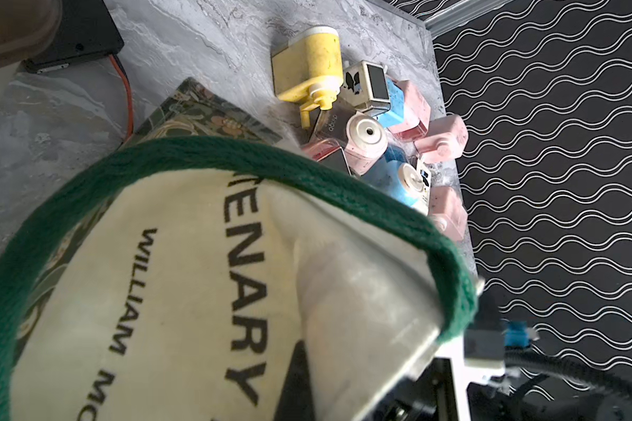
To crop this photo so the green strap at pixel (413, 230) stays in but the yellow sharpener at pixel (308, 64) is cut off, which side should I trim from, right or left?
left

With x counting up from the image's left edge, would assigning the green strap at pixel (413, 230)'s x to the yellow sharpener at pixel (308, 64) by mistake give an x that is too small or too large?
too large

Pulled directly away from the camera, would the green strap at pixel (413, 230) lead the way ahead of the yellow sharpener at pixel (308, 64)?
no

